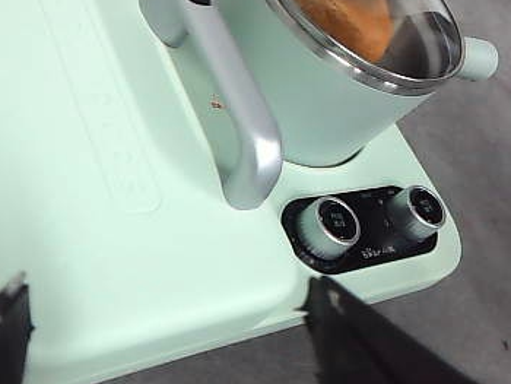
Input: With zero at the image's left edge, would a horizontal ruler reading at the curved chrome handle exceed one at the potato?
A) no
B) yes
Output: A
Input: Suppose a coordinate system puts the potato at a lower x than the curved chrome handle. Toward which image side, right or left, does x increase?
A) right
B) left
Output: B
